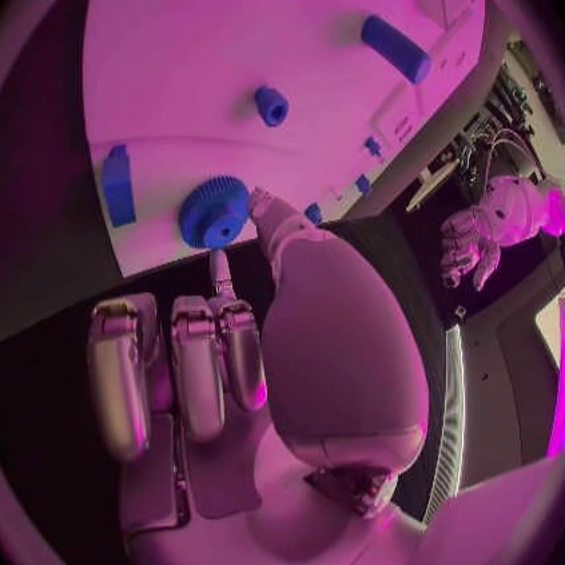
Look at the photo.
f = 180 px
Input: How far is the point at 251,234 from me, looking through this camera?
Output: 20.5 centimeters
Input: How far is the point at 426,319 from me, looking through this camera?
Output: 148.7 centimeters
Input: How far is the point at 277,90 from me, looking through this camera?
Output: 6.5 centimeters
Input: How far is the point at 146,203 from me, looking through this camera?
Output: 8.6 centimeters
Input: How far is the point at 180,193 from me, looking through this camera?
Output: 9.9 centimeters
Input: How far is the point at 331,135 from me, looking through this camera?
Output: 13.4 centimeters
